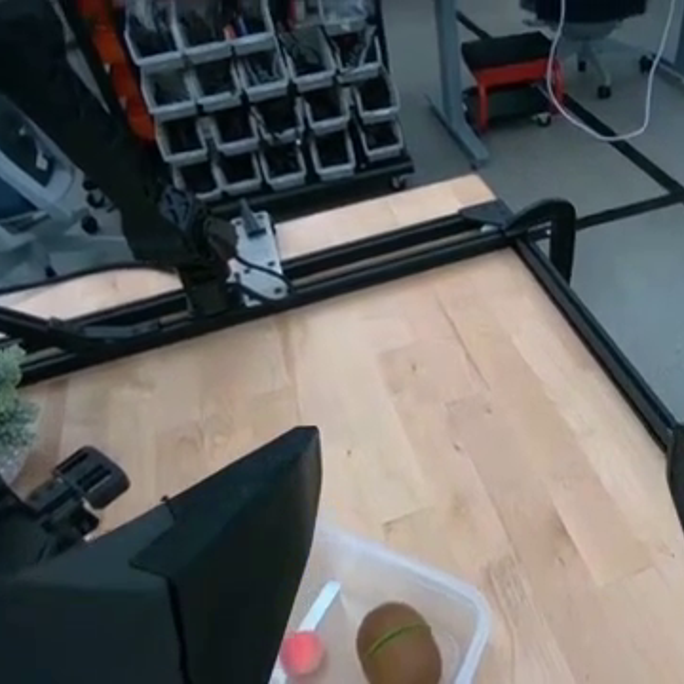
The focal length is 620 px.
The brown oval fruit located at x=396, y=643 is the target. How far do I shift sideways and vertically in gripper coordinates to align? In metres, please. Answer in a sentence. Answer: The alignment correction needed for the brown oval fruit located at x=396, y=643 in the end effector's frame is 0.036 m to the left and 0.271 m down.
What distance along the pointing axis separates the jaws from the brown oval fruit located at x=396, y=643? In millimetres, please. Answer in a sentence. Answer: For the fingertips to be even with the brown oval fruit located at x=396, y=643, the arm must advance 215 mm.
